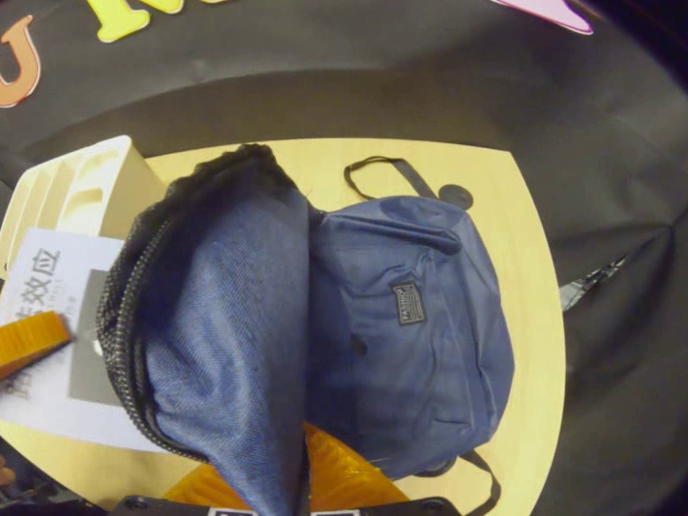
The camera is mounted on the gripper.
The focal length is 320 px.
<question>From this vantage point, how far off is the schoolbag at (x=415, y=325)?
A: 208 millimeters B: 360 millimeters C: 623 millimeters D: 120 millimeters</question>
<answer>B</answer>
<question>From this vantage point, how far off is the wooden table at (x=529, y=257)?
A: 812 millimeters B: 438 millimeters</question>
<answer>B</answer>
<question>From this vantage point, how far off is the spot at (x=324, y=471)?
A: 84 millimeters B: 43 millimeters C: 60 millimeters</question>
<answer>A</answer>
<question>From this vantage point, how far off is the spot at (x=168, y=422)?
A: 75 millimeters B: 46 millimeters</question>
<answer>A</answer>
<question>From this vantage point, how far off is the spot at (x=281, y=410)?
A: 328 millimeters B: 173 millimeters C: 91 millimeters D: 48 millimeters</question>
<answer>C</answer>
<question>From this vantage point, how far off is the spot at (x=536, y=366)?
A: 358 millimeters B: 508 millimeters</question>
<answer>A</answer>
